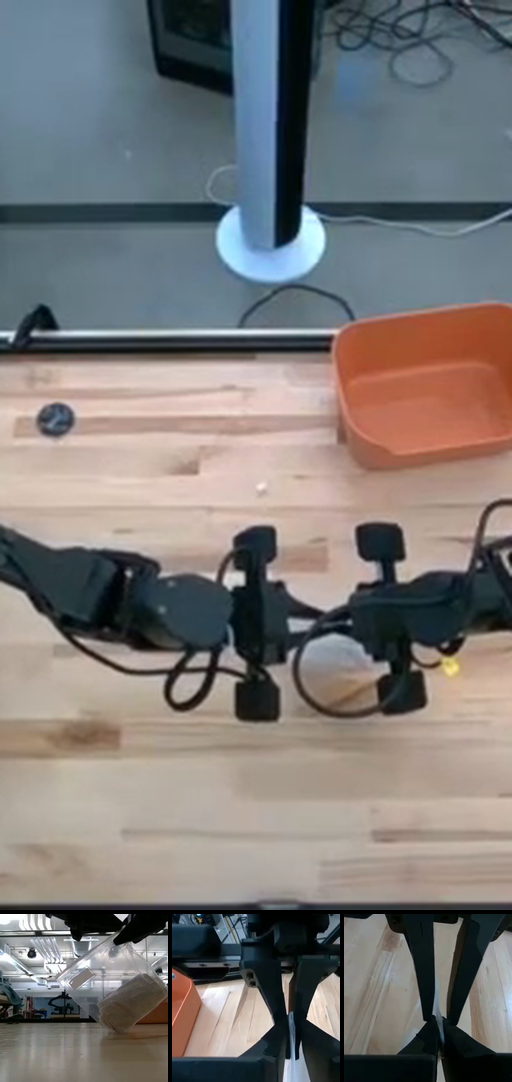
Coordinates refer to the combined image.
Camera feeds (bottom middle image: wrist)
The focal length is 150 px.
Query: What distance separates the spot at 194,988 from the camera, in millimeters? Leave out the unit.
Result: 455
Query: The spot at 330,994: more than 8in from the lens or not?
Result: Yes
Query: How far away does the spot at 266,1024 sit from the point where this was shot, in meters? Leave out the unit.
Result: 0.364
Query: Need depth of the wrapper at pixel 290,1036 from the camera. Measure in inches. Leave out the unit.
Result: 4.4
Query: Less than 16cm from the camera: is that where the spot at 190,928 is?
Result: Yes
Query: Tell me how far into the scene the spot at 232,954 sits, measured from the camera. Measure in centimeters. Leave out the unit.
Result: 13.0
